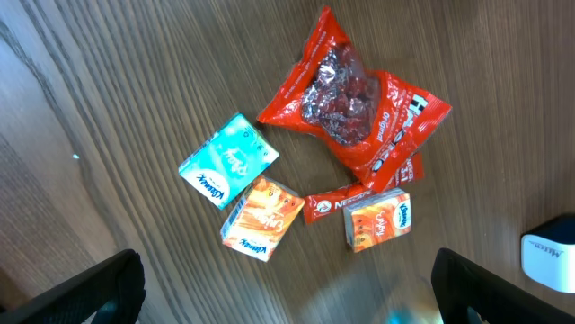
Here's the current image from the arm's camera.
the red candy bag at pixel (350,104) camera distance - 26.4 centimeters
the packet at pixel (268,207) breadth - 5.4 centimeters
viewer distance to the packet at pixel (268,207) - 27.5 centimeters
